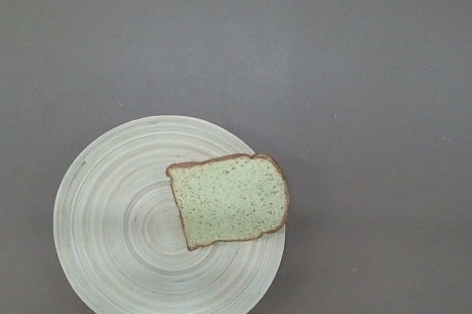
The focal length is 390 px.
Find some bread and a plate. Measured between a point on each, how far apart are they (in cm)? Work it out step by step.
Bread: at (230, 198), depth ~ 48.9 cm
Plate: at (129, 267), depth ~ 54.5 cm
Gap across the image ~ 16.6 cm
Depth gap = 54.5 - 48.9 = 5.6 cm
Straight-line distance = sqrt(gap across the image**2 + depth gap**2) = sqrt(16.6**2 + 5.6**2) = 17.5 cm
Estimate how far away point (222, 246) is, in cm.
53.4
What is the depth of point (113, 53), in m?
0.499
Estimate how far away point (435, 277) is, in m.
0.541
